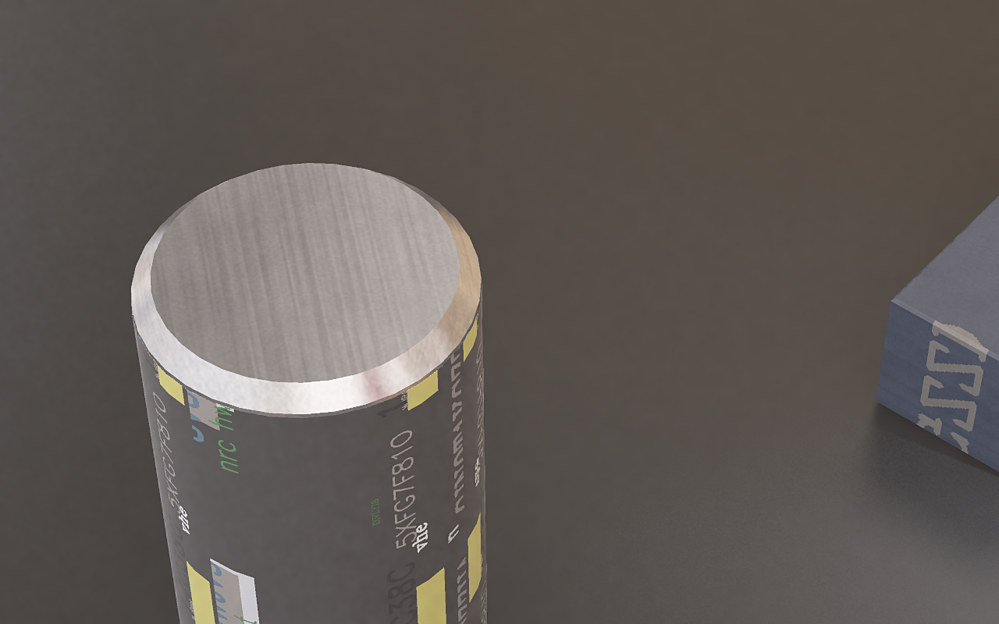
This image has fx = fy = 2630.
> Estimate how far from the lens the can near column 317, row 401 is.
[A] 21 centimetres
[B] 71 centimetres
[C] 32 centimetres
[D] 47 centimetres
D
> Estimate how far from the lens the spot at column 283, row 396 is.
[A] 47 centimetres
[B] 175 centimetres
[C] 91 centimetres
A
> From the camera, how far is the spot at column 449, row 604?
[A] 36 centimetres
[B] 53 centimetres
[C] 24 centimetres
B
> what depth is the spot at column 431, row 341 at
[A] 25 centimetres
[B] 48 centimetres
B
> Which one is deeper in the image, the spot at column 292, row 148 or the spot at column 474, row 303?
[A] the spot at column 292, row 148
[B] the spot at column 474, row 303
A
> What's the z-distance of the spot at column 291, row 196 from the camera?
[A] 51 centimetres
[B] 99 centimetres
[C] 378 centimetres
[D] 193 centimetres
A
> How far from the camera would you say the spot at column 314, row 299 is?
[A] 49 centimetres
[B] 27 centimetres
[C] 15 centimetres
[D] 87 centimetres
A
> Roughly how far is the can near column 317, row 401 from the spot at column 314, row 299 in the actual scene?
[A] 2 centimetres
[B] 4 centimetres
A
